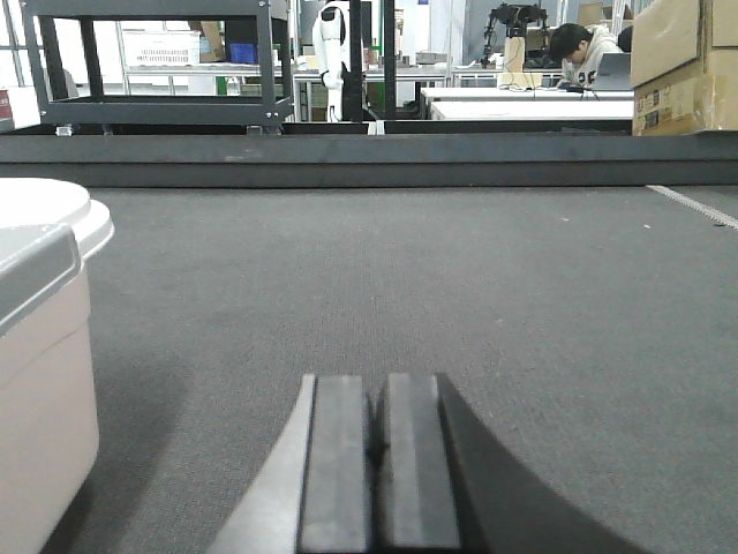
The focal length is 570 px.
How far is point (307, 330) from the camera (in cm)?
48.7
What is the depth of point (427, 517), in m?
0.075
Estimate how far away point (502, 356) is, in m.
0.442
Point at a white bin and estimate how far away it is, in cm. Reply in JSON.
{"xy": [44, 264], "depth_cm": 22.3}
